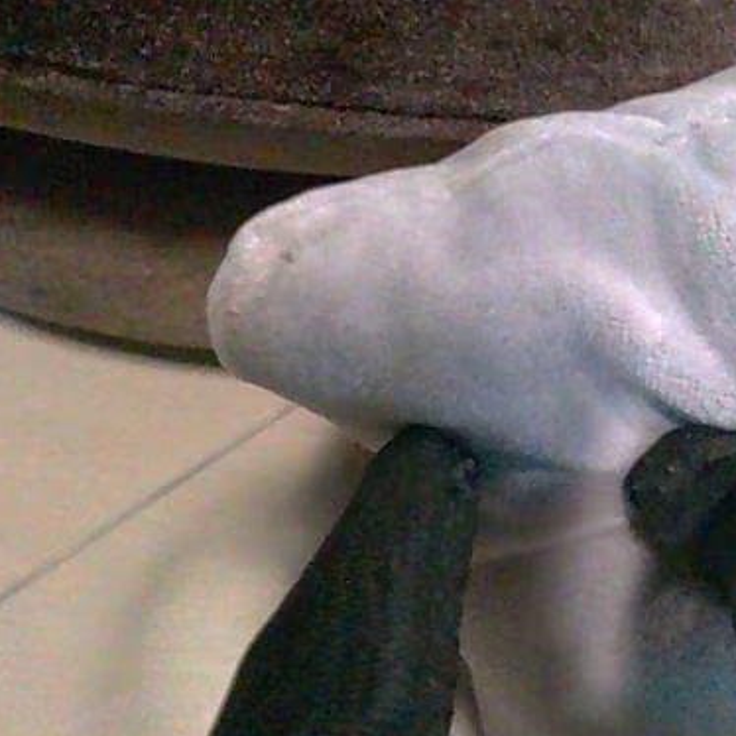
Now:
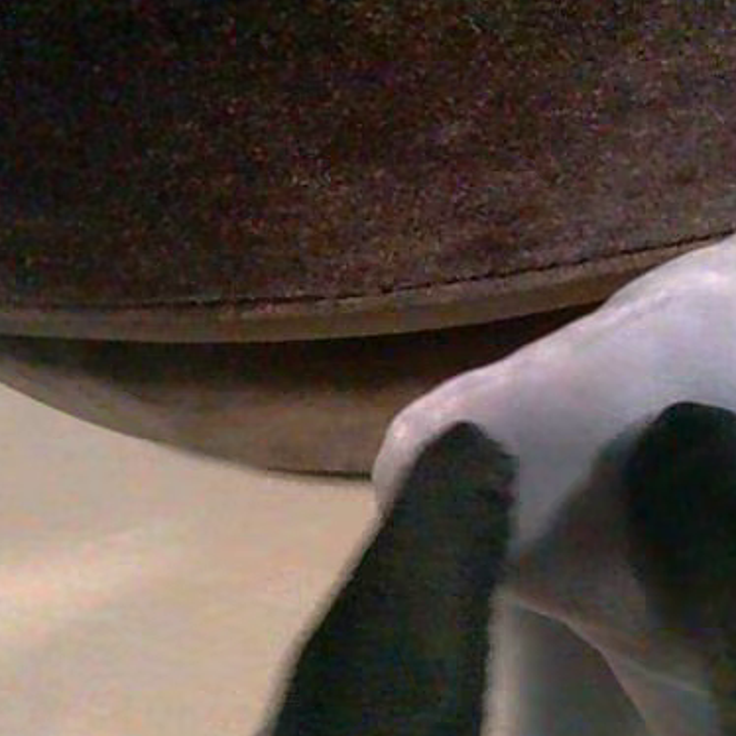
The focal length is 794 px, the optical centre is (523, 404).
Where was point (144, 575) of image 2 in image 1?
out of view
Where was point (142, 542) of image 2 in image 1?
out of view
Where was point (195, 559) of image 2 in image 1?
out of view
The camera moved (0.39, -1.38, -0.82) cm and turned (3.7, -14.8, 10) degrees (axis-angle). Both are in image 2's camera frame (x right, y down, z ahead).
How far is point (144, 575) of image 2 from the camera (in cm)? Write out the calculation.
Same point in image 1: out of view, so can't triangulate
Estimated depth ≈ 37.6 cm
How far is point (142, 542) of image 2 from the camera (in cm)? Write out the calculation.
Same point in image 1: out of view, so can't triangulate
Estimated depth ≈ 38.1 cm
